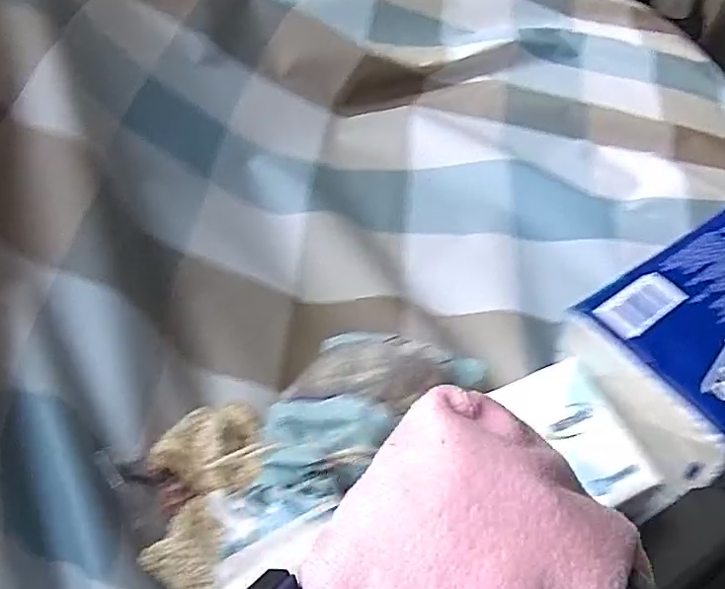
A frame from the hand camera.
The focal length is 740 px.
Q: What distance is pixel (25, 494) from the camera at?
A: roughly 25.0 cm
Q: What distance is pixel (50, 530) from the camera at?
A: roughly 24.8 cm
Q: What distance is pixel (117, 321) from the camera at?
A: roughly 30.5 cm
